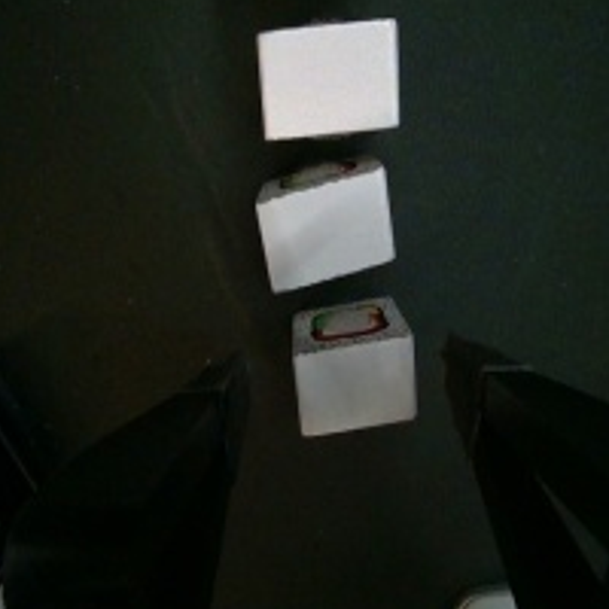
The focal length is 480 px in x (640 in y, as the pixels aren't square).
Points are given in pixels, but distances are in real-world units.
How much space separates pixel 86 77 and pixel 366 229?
0.10m

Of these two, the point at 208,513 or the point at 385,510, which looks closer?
the point at 208,513

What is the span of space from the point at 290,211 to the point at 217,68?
0.156 feet

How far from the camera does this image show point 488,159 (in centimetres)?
16.9

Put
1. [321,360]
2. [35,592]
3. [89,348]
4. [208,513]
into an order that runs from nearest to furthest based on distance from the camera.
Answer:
[35,592]
[208,513]
[321,360]
[89,348]

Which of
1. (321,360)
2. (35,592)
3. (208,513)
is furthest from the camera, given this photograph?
(321,360)

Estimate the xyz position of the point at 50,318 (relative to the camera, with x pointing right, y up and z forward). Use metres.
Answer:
(-0.092, -0.004, 0.177)

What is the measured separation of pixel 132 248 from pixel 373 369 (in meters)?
0.09

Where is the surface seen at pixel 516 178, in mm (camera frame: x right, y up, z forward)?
(77, 34, 170)

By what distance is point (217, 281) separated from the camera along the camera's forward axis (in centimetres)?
17.6

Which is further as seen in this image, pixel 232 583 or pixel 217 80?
pixel 232 583

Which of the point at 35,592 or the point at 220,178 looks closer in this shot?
the point at 35,592

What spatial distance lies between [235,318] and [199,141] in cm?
4.9

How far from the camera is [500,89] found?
0.540ft

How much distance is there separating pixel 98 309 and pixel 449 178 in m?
0.13

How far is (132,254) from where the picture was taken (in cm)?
17.3

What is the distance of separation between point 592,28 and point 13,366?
0.23 metres

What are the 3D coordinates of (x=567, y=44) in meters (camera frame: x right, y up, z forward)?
(0.091, 0.067, 0.160)

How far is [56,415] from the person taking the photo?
0.606 ft

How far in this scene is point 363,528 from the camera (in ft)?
0.65

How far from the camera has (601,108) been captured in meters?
0.17

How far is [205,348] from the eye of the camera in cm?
18.1

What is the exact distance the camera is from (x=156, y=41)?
0.16 m
